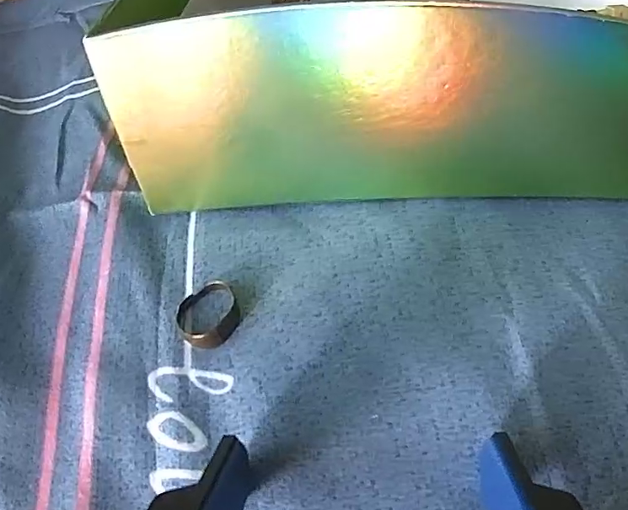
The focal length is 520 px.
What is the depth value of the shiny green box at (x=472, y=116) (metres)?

0.145

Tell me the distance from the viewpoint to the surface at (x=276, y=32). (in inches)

5.0

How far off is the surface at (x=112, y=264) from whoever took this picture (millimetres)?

170

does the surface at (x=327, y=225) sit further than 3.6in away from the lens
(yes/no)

Yes.

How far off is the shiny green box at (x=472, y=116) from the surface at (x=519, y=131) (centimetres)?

1.7

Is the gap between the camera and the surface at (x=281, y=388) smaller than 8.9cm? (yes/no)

No.

